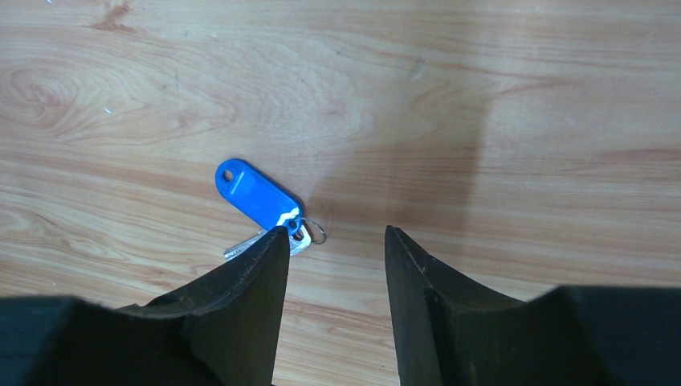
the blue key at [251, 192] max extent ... 5 centimetres
